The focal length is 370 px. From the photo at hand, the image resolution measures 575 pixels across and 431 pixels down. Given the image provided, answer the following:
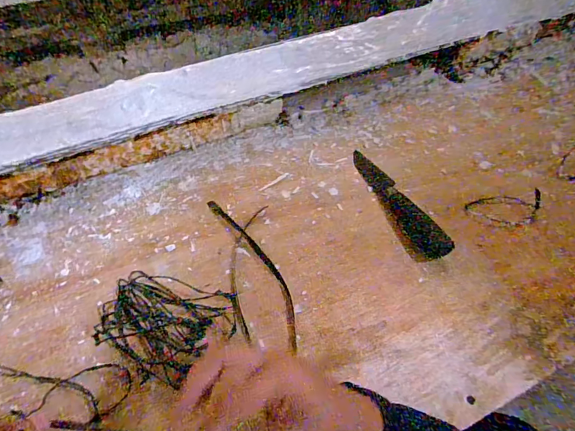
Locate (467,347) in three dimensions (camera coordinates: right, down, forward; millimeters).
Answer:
(185, 136, 393)

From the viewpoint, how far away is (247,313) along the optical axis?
1.289 feet

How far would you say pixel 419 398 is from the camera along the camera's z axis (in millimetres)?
359

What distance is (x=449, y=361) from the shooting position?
385mm

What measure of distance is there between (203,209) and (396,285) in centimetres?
25.6

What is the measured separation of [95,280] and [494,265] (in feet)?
1.518

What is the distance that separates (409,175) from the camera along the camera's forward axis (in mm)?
544

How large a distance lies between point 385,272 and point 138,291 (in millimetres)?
281

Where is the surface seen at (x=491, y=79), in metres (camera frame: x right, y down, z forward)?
(0.372, -0.250, 0.714)

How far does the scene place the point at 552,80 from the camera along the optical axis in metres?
0.688

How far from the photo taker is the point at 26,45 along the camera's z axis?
1199 millimetres

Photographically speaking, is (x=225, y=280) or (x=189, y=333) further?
(x=225, y=280)

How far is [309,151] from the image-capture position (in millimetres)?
561

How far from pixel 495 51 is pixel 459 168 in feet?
1.085

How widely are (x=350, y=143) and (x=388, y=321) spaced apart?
28.3 centimetres

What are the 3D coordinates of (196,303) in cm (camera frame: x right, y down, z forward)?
(-9.8, 9.4, 39.7)

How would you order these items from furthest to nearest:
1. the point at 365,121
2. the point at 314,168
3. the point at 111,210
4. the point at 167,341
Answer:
the point at 365,121 → the point at 314,168 → the point at 111,210 → the point at 167,341

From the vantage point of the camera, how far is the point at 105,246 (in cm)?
44.5

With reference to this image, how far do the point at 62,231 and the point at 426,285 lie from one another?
0.445 meters

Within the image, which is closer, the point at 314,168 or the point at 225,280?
the point at 225,280

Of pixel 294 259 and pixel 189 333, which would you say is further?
pixel 294 259

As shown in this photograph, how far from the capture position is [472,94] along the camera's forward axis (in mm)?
675

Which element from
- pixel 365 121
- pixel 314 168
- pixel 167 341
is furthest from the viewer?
pixel 365 121
